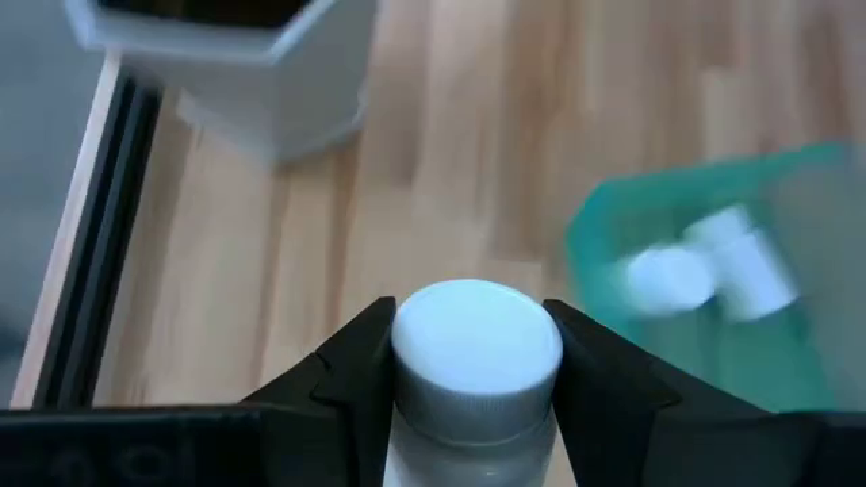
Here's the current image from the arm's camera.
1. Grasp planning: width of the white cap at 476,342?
Close to 3.1cm.
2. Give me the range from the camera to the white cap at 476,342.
Depth: 8.8cm.
